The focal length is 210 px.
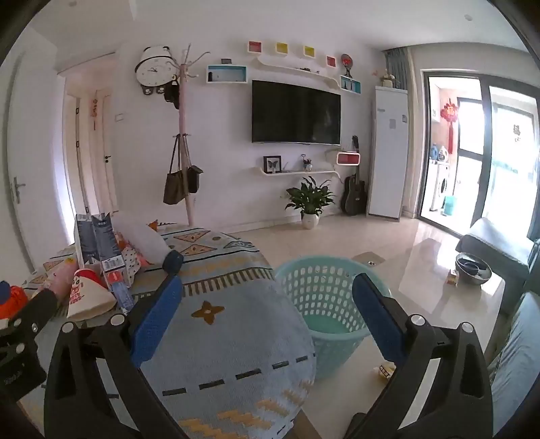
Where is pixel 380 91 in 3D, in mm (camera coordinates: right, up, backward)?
(1408, 1630, -1987)

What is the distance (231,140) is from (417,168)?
2.439 meters

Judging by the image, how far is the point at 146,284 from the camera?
28.4 centimetres

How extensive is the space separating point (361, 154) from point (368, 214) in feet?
2.682

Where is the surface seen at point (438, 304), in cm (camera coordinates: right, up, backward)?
(88.9, -44.8, -75.7)

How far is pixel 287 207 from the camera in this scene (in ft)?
7.427

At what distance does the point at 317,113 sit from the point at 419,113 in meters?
1.603

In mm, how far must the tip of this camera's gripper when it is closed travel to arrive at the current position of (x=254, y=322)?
150

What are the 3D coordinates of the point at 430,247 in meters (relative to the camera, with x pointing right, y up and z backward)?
(2.014, -0.350, -2.020)

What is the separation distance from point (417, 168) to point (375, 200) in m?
0.831

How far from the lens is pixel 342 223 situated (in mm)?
2587

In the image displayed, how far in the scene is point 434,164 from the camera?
2.527 metres

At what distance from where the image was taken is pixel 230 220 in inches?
81.21

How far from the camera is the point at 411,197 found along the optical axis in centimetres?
241.9

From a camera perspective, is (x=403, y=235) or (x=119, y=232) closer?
(x=119, y=232)

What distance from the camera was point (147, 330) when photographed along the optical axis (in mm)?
63

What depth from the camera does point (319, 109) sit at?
6.584 feet

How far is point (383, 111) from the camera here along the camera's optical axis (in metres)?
2.058

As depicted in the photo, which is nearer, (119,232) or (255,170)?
(119,232)

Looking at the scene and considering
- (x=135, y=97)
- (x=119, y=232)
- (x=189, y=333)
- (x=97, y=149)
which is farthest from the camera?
(x=97, y=149)

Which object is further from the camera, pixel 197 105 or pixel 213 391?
pixel 197 105

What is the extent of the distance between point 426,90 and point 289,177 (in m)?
2.514

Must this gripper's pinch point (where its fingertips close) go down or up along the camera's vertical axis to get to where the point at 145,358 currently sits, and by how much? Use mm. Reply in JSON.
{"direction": "down", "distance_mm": 17}

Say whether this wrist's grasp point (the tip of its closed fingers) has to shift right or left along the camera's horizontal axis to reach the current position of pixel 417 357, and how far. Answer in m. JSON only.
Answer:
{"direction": "right", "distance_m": 0.046}

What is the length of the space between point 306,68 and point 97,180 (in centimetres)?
300.1

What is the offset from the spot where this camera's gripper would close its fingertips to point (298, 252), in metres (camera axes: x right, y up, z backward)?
(0.279, -0.278, -1.873)

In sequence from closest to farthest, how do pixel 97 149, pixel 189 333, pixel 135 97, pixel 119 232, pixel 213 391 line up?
pixel 213 391
pixel 189 333
pixel 119 232
pixel 135 97
pixel 97 149
